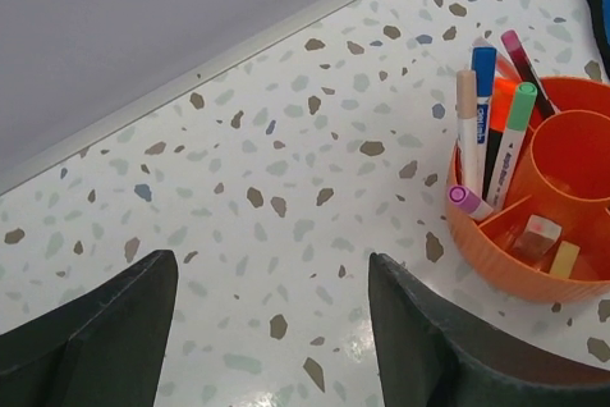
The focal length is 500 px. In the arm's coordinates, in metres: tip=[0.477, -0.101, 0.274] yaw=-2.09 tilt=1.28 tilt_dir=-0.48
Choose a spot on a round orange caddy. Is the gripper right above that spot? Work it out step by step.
Round orange caddy: pixel (482, 242)
Spot straight below the gripper: (327, 353)
Error right in the image ≈ 0.107 m
Error up in the image ≈ 0.058 m
Image right, in the arm's axes = (cos(yaw), sin(yaw)) = (cos(-2.09), sin(-2.09)) = (-0.496, -0.868)
Image up, in the arm's axes = (-sin(yaw), cos(yaw)) = (0.868, -0.496)
Move = error right × image right + error up × image up = 0.107 × (-0.496, -0.868) + 0.058 × (0.868, -0.496) = (-0.003, -0.122) m
New position = tip + move = (0.477, -0.101) + (-0.003, -0.122) = (0.474, -0.223) m
Distance to move = √((-0.003)² + (-0.122)²) = 0.122 m
Lined up (within 0.02 m)? 0.122 ≥ 0.02, so no
